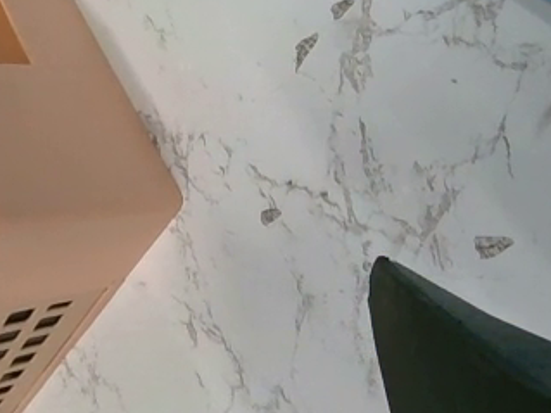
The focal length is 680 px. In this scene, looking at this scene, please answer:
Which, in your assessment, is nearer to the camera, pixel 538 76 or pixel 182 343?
pixel 538 76

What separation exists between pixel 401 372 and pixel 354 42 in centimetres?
12.7

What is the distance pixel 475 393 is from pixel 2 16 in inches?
12.34

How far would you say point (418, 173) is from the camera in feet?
0.711

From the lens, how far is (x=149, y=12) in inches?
11.73

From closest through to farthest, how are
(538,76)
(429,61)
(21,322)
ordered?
(538,76) → (429,61) → (21,322)

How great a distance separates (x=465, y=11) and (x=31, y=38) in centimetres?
19.3

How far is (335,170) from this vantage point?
0.238 meters

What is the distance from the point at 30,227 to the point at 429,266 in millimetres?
140

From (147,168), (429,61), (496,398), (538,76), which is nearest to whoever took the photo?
(496,398)

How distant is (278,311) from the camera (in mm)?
262

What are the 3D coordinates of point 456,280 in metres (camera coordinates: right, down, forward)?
(0.053, 0.022, 0.212)

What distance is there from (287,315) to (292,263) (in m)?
0.021

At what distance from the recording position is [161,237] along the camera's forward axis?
12.09 inches

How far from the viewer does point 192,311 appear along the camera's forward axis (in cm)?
29.6

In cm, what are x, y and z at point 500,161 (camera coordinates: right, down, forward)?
(6.2, -1.3, 19.9)

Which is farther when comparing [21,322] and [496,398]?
[21,322]

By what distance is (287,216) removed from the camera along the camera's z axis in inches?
10.02

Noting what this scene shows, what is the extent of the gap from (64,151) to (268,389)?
126 mm

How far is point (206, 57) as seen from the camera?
0.276 meters

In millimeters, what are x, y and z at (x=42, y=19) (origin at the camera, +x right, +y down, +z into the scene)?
(-112, -90, 312)

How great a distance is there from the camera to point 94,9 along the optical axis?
326 millimetres

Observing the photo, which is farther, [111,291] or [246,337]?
[111,291]
